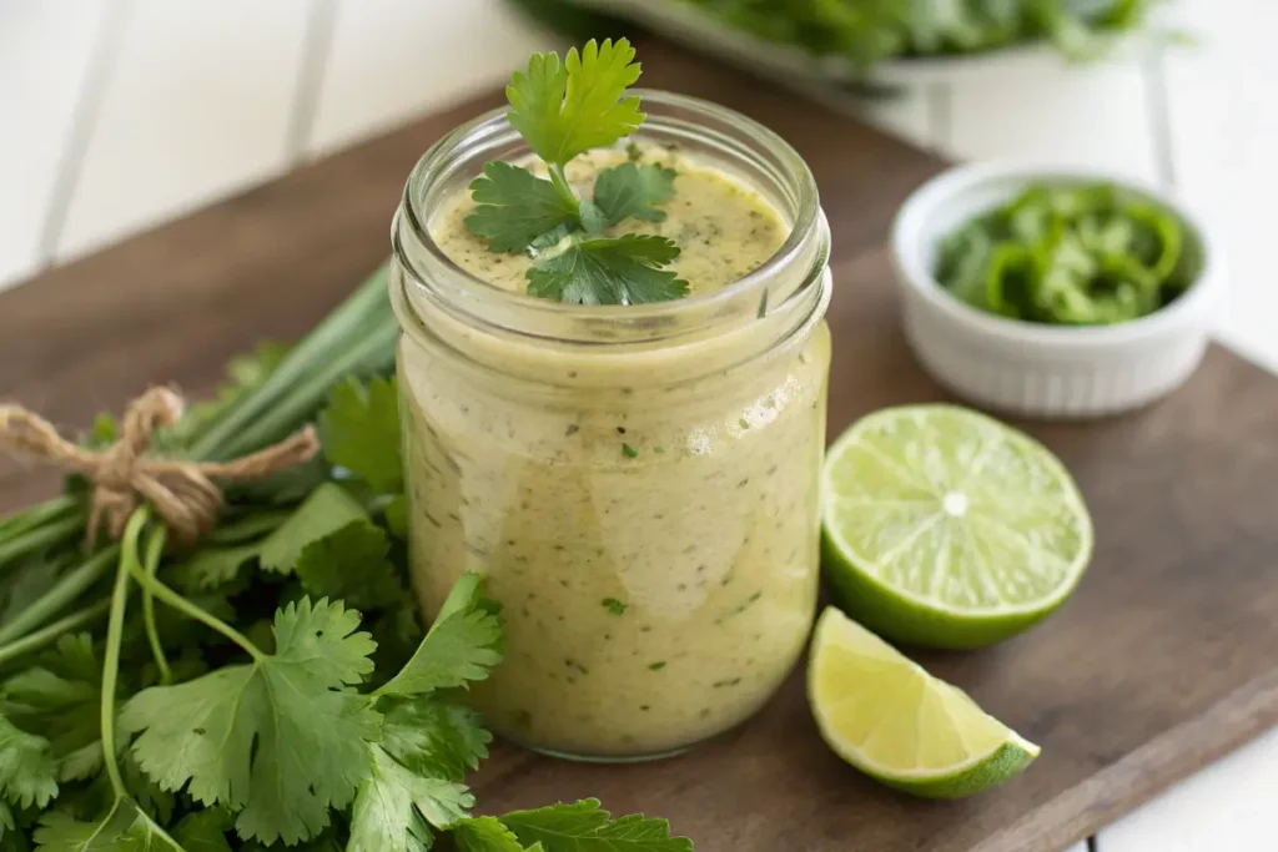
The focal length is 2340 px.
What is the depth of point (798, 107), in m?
0.614
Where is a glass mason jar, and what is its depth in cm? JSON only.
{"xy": [622, 460], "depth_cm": 38.1}
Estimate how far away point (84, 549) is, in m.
0.449
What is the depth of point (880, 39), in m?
0.599
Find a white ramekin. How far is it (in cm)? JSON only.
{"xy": [1040, 348], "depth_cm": 50.0}
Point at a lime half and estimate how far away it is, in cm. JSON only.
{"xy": [950, 528], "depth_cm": 44.6}
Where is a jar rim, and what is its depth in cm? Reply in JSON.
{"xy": [630, 312], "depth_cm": 36.8}
